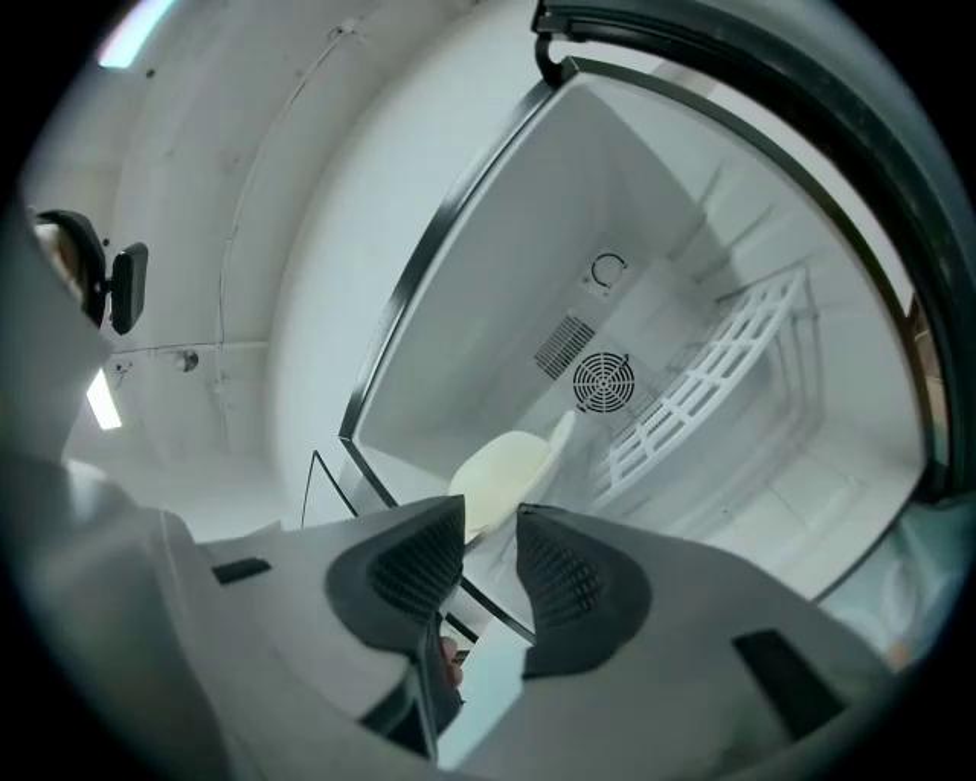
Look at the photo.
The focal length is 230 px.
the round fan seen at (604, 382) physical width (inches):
3.2
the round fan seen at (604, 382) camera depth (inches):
11.1
